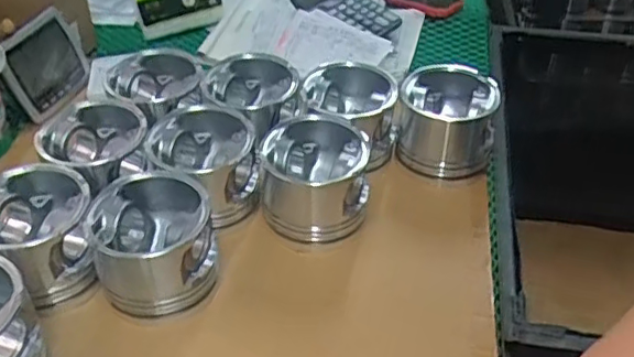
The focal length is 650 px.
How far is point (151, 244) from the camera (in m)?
0.590
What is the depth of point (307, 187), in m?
0.664
